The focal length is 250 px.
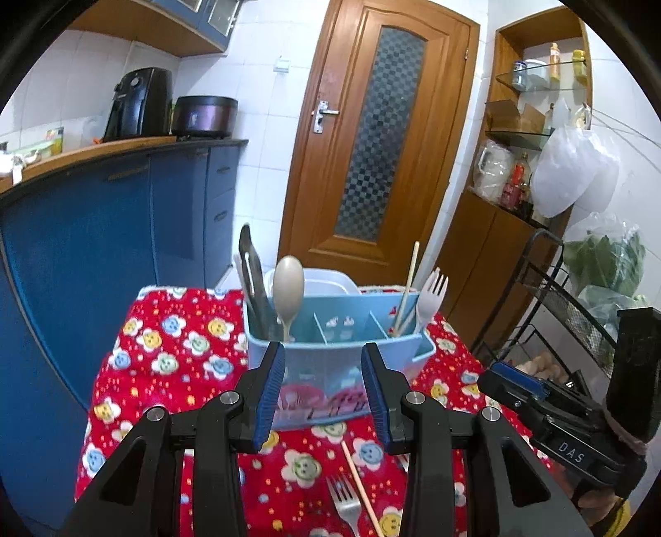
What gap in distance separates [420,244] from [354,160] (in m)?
0.631

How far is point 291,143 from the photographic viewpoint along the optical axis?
118.6cm

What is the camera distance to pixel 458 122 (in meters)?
1.064

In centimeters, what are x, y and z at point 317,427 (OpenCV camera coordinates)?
(-0.8, 15.3, 24.0)

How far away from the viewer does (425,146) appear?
1158 millimetres

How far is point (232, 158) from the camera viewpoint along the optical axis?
1.111 meters

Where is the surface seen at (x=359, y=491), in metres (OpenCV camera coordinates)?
(0.033, 0.202, 0.185)

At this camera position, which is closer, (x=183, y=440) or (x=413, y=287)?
(x=183, y=440)

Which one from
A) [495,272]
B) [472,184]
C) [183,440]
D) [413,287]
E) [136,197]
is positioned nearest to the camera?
[183,440]

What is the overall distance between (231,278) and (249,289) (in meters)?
1.349

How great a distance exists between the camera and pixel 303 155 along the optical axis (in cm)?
119.6

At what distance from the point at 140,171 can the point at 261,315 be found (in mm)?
586

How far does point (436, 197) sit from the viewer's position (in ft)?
4.265

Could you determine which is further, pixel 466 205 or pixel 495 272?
pixel 466 205

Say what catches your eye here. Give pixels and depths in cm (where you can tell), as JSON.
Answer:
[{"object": "white plastic fork", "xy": [430, 298], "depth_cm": 25.9}, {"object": "black wire rack", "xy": [578, 306]}, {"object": "wooden door", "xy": [372, 145], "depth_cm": 117.5}, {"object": "red flowered tablecloth", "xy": [165, 364], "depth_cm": 27.3}, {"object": "beige spoon", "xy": [288, 289], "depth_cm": 21.2}, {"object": "light blue utensil box", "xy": [331, 355], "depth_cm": 18.5}]

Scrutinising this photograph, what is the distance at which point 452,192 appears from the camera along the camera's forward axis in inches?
49.97

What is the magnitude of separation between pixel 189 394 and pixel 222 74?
1492 mm

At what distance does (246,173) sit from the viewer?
1.262 metres
